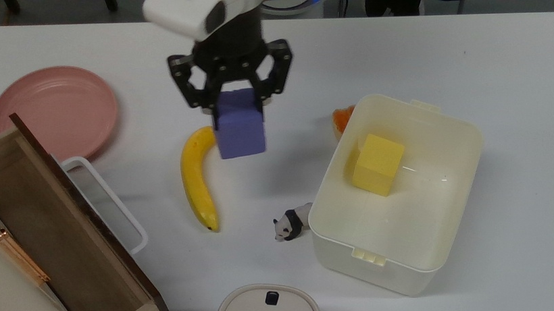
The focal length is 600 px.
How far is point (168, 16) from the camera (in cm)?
54.4
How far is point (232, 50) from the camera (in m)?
0.623
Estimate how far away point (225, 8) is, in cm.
56.4
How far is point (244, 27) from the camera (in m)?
0.608
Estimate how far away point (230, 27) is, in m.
0.602
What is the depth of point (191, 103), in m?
0.694
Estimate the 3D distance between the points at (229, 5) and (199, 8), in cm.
3.6
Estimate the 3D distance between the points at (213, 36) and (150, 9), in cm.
7.5
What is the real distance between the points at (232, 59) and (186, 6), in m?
0.126
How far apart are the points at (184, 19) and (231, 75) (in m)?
0.142
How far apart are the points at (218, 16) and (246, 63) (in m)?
0.104
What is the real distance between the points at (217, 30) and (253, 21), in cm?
3.8
